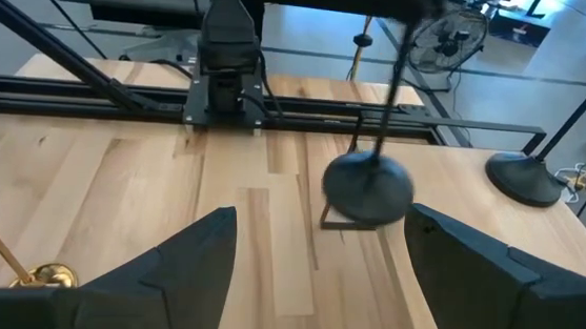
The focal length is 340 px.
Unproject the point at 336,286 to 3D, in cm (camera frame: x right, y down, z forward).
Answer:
(4.8, 13.7, 38.4)

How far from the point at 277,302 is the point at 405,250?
17.9 centimetres

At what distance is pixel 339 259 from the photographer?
40.9 cm

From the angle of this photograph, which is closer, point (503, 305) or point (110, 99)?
point (503, 305)

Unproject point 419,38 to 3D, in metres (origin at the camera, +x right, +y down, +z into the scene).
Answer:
(0.877, -0.876, 2.335)

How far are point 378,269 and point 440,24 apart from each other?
2.28m

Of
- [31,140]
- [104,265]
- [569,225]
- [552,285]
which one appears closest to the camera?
[552,285]

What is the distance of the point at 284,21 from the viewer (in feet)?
9.68

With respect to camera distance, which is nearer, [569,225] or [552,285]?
[552,285]

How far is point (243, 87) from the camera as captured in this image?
0.58 m

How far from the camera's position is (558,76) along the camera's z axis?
2996 mm

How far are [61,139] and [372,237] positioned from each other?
45.2cm

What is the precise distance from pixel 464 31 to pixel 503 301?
263.9 cm

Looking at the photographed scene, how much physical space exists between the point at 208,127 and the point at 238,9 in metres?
0.18

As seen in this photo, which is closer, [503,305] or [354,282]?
[503,305]

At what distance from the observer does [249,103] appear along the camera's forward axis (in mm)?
562

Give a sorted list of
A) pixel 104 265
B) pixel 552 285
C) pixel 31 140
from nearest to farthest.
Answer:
1. pixel 552 285
2. pixel 104 265
3. pixel 31 140

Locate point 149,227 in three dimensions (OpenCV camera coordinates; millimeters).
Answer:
(-168, 74, 401)

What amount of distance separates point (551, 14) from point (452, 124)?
4456 mm

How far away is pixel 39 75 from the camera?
565 mm

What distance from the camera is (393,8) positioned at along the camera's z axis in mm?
171

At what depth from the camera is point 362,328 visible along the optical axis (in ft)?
1.17

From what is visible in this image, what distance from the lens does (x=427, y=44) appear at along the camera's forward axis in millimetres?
2354
